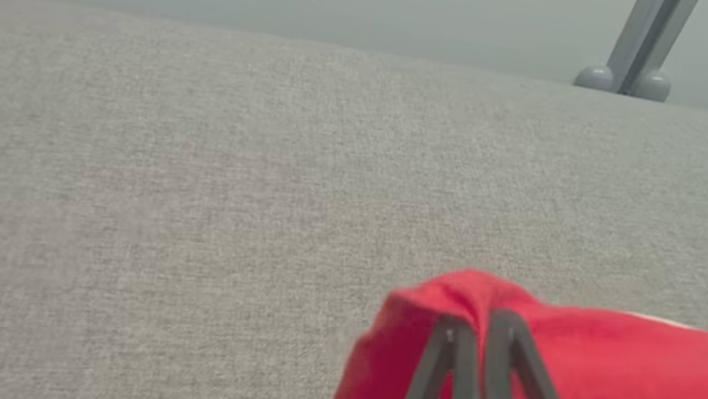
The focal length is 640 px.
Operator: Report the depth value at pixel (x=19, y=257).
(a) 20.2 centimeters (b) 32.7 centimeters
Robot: a
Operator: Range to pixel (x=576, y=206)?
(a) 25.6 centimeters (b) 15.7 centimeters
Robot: a
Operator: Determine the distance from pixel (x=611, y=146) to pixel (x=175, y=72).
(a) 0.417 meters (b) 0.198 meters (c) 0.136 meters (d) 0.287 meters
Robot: b
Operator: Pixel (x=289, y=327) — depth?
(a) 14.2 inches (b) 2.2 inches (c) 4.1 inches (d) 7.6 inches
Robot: d
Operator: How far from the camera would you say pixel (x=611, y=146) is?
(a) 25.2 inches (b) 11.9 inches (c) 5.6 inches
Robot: b
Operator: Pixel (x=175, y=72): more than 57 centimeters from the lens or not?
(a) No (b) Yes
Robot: a
